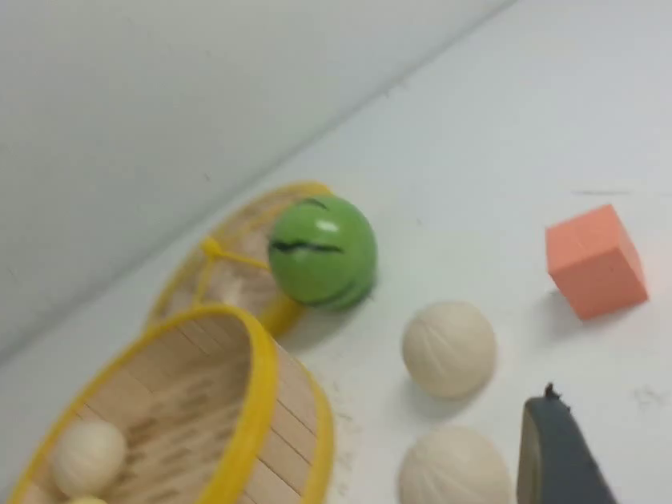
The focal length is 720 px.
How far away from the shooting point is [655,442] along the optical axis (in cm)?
29.1

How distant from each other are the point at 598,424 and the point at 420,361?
9.2cm

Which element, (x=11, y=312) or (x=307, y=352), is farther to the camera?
(x=11, y=312)

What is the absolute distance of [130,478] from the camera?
0.482 m

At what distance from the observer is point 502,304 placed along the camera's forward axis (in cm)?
40.7

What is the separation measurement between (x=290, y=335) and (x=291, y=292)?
0.057 metres

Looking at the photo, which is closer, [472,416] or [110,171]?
[472,416]

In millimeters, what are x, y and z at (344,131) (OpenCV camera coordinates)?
(8, -125, 760)

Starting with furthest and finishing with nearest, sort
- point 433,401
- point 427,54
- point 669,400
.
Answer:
point 427,54, point 433,401, point 669,400

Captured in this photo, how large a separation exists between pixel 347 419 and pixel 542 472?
343mm

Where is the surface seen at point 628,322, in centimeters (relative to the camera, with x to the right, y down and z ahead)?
(13.9, 3.3, 34.4)

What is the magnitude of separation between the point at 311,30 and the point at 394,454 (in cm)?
54.1

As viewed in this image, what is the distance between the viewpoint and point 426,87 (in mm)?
706

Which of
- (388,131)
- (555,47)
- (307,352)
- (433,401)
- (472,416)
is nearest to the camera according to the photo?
(472,416)

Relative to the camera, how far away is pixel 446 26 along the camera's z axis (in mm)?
812

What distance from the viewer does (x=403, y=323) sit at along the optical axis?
17.85 inches

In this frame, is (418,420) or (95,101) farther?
(95,101)

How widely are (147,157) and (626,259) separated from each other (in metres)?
0.615

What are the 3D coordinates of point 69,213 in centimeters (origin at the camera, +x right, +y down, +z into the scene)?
(-30.7, -4.4, 84.5)

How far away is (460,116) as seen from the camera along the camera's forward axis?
61.3cm

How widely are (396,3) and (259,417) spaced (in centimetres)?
55.7

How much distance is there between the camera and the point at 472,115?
59.7 centimetres

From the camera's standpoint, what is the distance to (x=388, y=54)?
82.1 centimetres
